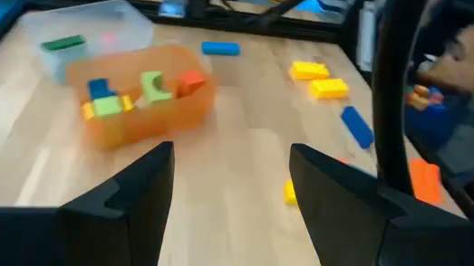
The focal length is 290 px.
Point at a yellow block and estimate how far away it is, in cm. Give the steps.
Position in the image: (327, 89)
Endpoints: (309, 88), (348, 88)
Size in pixels = 348 - 309 = 39 px
Actual size ≈ 7.1 cm
Depth = focal length × actual size / size in pixels = 290 × 7.1 / 39 = 52.8 cm
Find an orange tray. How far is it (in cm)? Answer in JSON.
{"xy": [120, 129], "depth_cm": 37.2}
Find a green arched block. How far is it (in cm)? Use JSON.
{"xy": [152, 79], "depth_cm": 41.0}
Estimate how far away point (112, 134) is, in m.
0.371
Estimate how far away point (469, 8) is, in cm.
66.2
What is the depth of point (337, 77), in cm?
60.2
